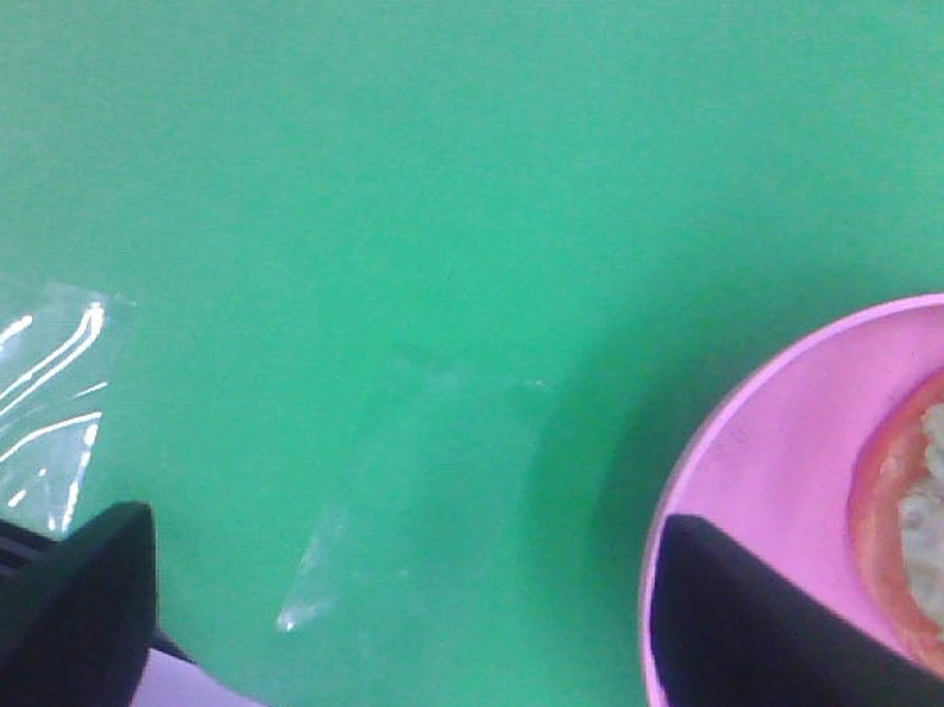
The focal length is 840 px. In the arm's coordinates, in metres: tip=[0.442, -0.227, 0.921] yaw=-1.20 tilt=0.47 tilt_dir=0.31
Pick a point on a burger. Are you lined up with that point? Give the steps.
Burger: at (917, 531)
Going straight down, the gripper lands at: (388, 492)
Gap right in the image ≈ 0.143 m
Gap up in the image ≈ -0.006 m
Image right, in the arm's axes = (cos(yaw), sin(yaw)) = (cos(-1.20), sin(-1.20)) = (0.362, -0.932)
Image up, in the arm's axes = (-sin(yaw), cos(yaw)) = (0.932, 0.362)
Move = gap right × image right + gap up × image up = 0.143 × (0.362, -0.932) + (-0.006) × (0.932, 0.362) = (0.046, -0.135) m
New position = tip + move = (0.442, -0.227) + (0.046, -0.135) = (0.488, -0.362) m
Length of the move = √(0.046² + (-0.135)²) = 0.143 m
Lined up (within 0.02 m)? 0.143 ≥ 0.02, so no
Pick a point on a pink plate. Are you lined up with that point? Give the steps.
Pink plate: at (785, 465)
Going straight down, the gripper lands at: (388, 492)
Gap right in the image ≈ 0.130 m
Gap up in the image ≈ 0.009 m
Image right, in the arm's axes = (cos(yaw), sin(yaw)) = (cos(-1.20), sin(-1.20)) = (0.362, -0.932)
Image up, in the arm's axes = (-sin(yaw), cos(yaw)) = (0.932, 0.362)
Move = gap right × image right + gap up × image up = 0.130 × (0.362, -0.932) + 0.009 × (0.932, 0.362) = (0.055, -0.118) m
New position = tip + move = (0.442, -0.227) + (0.055, -0.118) = (0.497, -0.345) m
Length of the move = √(0.055² + (-0.118)²) = 0.130 m
Lined up (within 0.02 m)? 0.130 ≥ 0.02, so no
